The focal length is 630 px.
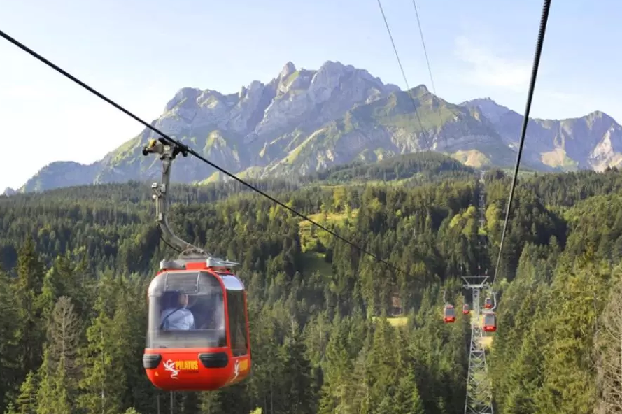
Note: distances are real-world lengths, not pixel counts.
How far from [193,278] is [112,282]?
5101cm

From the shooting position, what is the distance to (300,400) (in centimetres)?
6841

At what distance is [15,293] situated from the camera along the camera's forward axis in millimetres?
59988

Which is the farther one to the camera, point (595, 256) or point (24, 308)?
point (24, 308)

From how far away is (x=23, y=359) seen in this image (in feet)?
187

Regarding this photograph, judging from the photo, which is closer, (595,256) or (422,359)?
(595,256)

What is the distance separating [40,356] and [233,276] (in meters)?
48.2

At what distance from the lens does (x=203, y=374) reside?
555 inches

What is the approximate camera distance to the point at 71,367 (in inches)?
1955

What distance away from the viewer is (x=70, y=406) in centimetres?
4511

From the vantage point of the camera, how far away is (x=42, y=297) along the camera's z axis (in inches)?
2314

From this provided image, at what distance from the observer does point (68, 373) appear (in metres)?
49.5

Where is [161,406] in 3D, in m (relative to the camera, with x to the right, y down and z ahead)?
(-13.72, 18.30, 57.44)

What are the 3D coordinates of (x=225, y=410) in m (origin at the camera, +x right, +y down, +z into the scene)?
(-7.89, 18.85, 57.93)

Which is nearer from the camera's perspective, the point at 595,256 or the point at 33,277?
the point at 595,256

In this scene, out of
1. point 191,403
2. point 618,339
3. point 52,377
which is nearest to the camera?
point 618,339

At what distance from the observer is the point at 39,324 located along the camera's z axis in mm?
57905

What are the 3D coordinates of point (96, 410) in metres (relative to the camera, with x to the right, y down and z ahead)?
(-16.67, 15.78, 48.68)

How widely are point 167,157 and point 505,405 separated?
51.3m

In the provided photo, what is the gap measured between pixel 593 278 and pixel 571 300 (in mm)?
1876

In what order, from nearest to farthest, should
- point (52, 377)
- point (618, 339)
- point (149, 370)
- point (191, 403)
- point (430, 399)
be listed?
point (149, 370) < point (618, 339) < point (52, 377) < point (191, 403) < point (430, 399)

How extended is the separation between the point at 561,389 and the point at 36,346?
45.1 m

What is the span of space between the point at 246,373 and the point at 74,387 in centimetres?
3729
